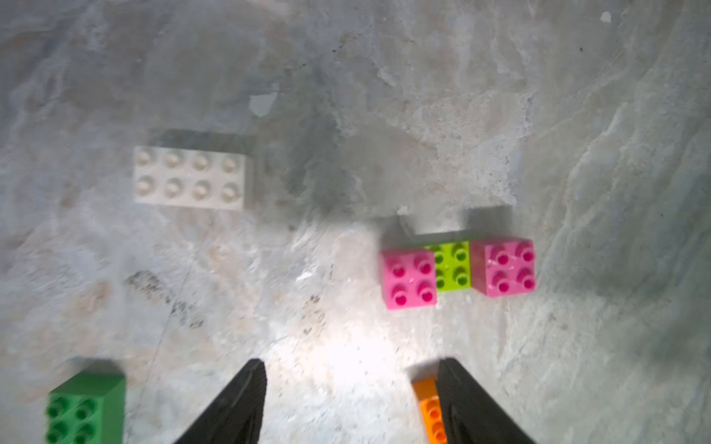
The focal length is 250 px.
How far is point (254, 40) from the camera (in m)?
0.169
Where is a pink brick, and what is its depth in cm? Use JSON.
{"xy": [409, 278], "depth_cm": 15.9}
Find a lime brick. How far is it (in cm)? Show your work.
Location: (453, 266)
Endpoints: (446, 243), (452, 290)
Apparent size = √((452 − 446)² + (290 − 243)²) = 47 px
Physical size ≈ 3.2 cm
Distance from the camera = focal length × physical size / apparent size = 250 × 3.2 / 47 = 17.0 cm
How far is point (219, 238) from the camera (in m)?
0.178
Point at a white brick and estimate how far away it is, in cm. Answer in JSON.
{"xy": [191, 179], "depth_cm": 15.4}
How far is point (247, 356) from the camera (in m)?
0.186
